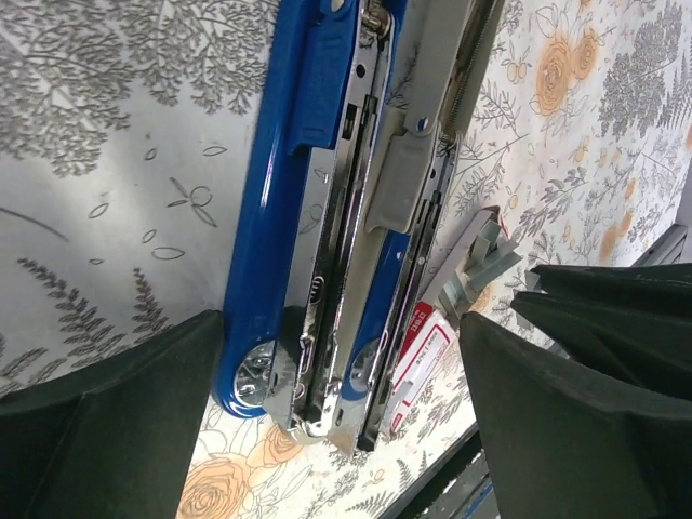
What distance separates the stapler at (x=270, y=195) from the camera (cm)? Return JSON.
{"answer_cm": 13.9}

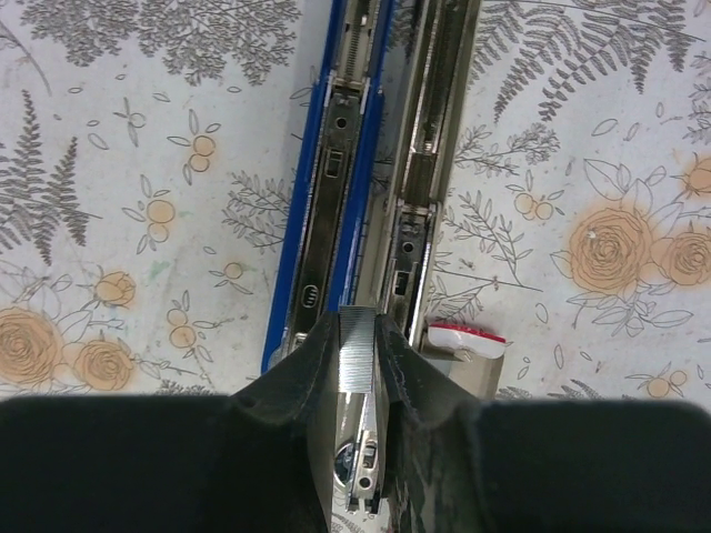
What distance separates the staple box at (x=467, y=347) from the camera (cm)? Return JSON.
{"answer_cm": 20.7}

